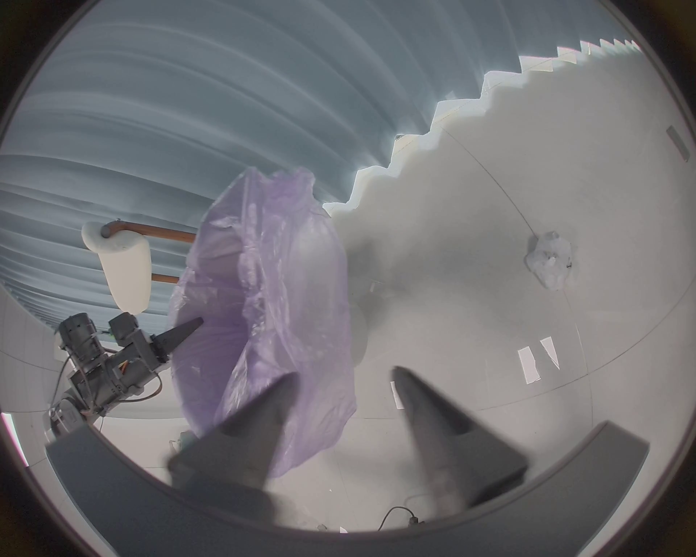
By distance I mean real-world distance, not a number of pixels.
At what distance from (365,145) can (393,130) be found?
0.15m

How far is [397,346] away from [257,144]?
0.68m

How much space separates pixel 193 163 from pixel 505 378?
99.4cm

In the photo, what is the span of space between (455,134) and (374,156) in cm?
27.1

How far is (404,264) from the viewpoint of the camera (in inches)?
20.38

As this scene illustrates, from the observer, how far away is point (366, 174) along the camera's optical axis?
671 millimetres

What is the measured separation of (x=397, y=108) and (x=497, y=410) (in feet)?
2.66

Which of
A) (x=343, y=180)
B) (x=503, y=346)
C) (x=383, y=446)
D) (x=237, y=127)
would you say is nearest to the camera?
(x=503, y=346)

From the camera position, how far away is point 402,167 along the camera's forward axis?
56.3 centimetres

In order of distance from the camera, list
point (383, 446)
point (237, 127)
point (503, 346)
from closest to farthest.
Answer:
point (503, 346)
point (237, 127)
point (383, 446)

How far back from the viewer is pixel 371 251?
0.61 meters

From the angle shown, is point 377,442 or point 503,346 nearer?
point 503,346

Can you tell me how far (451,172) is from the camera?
44.6 cm

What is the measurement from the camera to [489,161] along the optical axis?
0.37 meters

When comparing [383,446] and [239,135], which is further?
[383,446]

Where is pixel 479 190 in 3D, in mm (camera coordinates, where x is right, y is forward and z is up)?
(339, 390, 223)

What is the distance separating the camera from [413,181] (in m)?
0.53

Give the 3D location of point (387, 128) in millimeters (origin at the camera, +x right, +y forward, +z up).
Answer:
(134, 510, 491)

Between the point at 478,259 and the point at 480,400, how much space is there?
325 millimetres

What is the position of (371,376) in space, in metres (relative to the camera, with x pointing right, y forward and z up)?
(0.074, 0.531, -0.299)

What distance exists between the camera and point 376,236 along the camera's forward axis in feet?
1.97

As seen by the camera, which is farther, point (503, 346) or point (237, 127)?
point (237, 127)

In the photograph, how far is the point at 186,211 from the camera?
1.711ft
